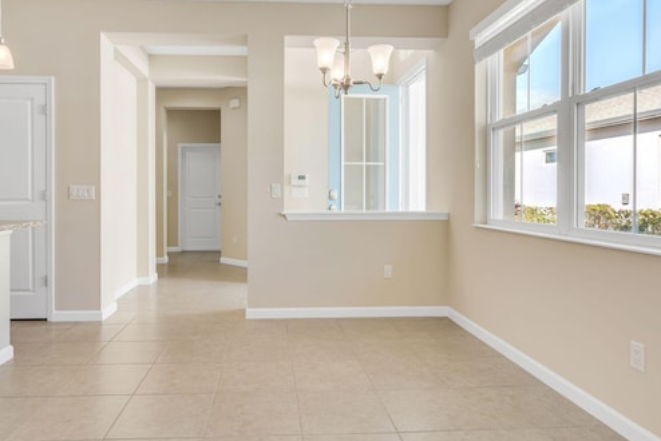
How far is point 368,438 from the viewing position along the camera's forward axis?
6.84 ft

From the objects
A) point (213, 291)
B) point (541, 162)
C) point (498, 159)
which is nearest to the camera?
point (541, 162)

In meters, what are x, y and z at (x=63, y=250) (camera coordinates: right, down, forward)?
(-2.28, 0.26, 3.73)

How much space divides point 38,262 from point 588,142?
161 inches

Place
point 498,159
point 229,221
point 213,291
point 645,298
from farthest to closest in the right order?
1. point 229,221
2. point 213,291
3. point 498,159
4. point 645,298

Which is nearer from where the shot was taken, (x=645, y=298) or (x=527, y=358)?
(x=645, y=298)

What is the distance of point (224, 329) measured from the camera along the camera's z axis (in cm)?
363

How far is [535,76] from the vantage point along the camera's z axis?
2911 mm

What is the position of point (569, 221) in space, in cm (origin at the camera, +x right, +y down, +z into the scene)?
(131, 0, 261)

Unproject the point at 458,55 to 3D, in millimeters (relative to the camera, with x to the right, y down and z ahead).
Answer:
(1056, -1380, 3798)

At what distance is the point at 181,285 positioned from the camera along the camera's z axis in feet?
17.3

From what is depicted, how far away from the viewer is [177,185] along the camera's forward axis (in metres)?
8.00

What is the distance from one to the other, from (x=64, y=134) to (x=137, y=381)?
7.44 feet

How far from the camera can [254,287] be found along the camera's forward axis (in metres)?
3.93

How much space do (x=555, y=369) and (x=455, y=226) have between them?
1.53 m

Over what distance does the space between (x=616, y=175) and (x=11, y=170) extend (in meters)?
4.28

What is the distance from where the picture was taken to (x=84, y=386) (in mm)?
2522

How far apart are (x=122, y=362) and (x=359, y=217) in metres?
2.17

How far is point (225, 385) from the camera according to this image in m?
2.59

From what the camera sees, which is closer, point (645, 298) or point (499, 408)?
point (645, 298)

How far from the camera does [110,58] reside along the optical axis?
3929 millimetres

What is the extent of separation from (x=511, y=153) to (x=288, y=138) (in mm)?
2693

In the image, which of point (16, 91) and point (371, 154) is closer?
point (16, 91)
